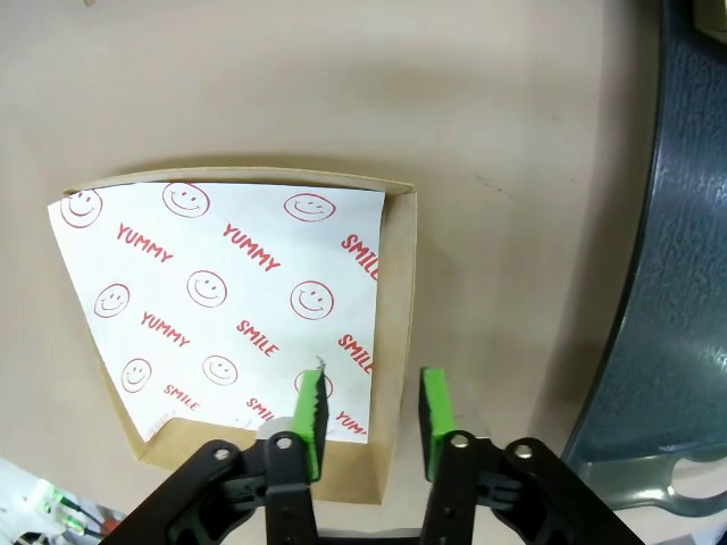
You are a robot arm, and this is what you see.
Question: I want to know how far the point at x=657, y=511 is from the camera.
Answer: roughly 21.5 centimeters

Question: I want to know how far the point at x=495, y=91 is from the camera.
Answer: roughly 13.0 centimeters

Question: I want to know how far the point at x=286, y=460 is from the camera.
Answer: roughly 9.7 centimeters

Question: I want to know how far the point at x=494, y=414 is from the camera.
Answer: roughly 18.4 centimeters

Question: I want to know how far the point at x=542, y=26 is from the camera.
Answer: roughly 11.9 centimeters

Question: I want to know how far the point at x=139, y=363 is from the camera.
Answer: roughly 16.7 centimeters

